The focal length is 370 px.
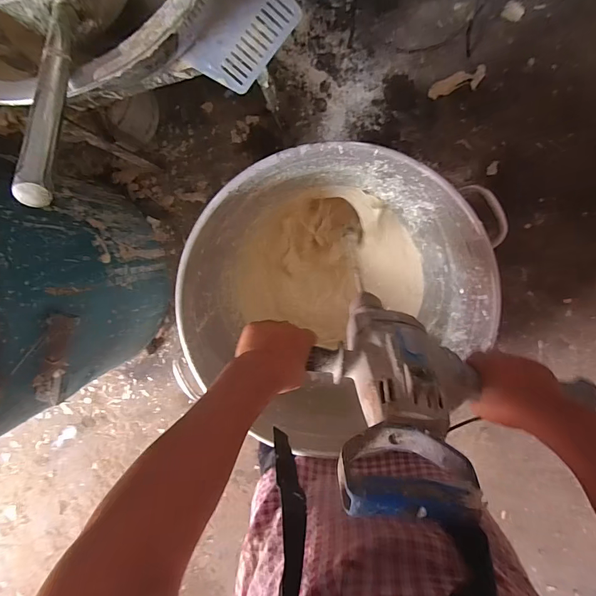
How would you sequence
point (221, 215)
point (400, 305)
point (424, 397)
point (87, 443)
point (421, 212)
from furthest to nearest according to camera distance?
point (87, 443) > point (400, 305) > point (421, 212) > point (221, 215) > point (424, 397)

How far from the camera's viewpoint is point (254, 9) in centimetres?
54.7

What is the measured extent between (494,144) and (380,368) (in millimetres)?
948

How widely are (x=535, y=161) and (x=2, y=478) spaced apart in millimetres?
2031

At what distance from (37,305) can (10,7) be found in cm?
38.8

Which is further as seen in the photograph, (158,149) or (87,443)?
(87,443)

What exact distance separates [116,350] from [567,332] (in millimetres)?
1263

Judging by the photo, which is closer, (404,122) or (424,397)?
(424,397)

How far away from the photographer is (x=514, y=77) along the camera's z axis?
3.427 feet

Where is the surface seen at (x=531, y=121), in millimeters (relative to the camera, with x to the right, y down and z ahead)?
(644, -488, 1053)

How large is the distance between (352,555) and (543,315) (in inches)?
41.52

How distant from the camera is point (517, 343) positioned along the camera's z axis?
114.2 cm

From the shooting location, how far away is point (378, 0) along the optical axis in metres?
0.986

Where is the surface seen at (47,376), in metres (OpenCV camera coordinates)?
(-0.418, 0.131, 0.604)

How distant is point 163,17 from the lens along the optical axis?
382 millimetres

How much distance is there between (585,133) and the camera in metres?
1.047

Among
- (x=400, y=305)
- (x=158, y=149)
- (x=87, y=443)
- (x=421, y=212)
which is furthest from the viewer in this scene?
(x=87, y=443)

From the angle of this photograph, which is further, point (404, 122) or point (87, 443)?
point (87, 443)

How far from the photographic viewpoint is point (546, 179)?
1.066 metres

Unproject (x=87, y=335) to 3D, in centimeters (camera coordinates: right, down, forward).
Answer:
(-41.6, 7.5, 71.8)

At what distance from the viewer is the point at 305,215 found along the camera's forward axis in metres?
1.019

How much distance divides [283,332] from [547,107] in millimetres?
1106

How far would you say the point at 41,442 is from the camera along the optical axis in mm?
1235
